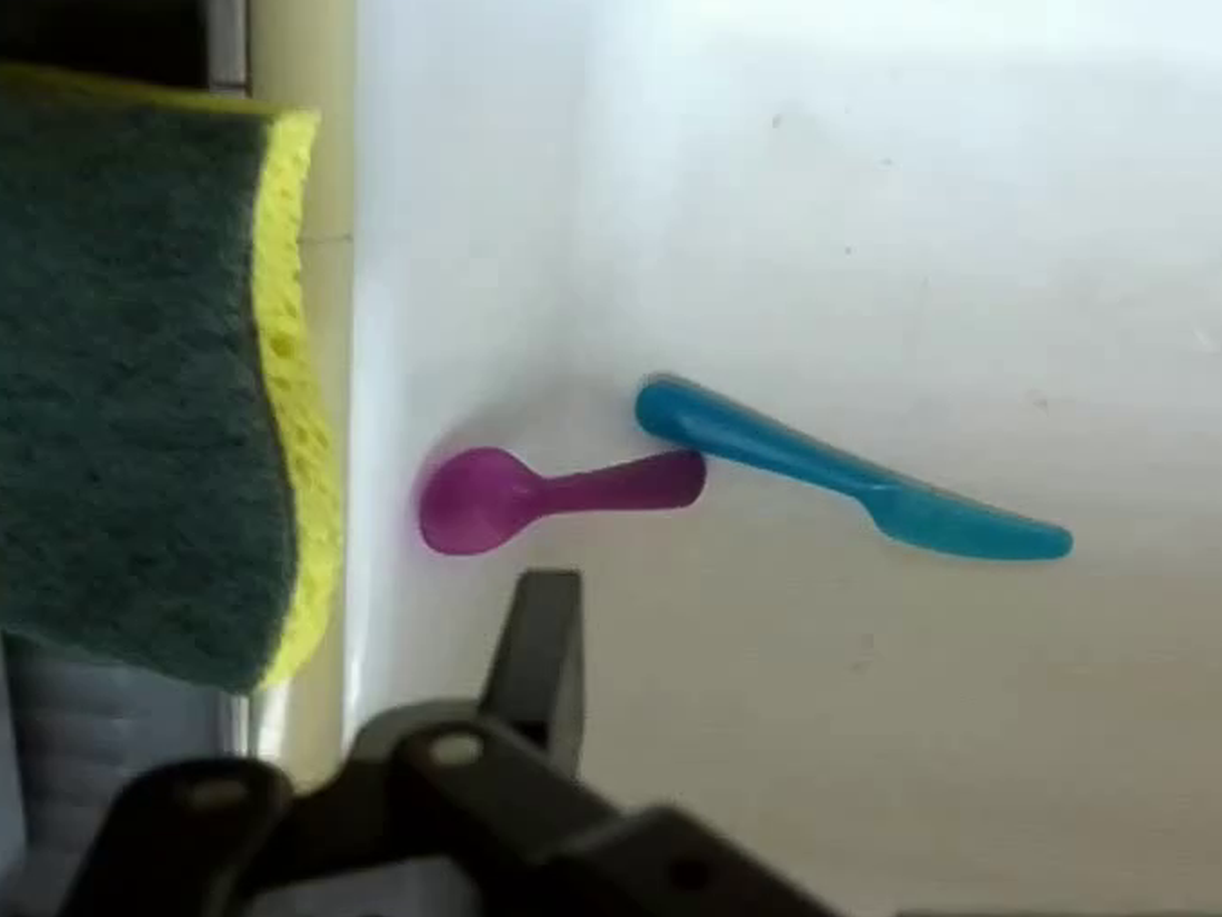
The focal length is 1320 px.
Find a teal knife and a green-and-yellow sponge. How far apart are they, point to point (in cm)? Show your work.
Teal knife: at (852, 475), depth: about 49.9 cm
Green-and-yellow sponge: at (114, 383), depth: about 25.3 cm
Gap across the image: about 17.4 cm
Depth gap = 49.9 - 25.3 = 24.6 cm
Distance = sqrt(gap across the image^2 + depth gap^2) = sqrt(17.4^2 + 24.6^2) = 30.1 cm
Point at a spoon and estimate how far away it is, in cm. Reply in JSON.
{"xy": [580, 493], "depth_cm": 44.4}
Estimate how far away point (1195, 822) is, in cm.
52.4
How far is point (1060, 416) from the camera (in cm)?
48.7
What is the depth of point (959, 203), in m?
0.468
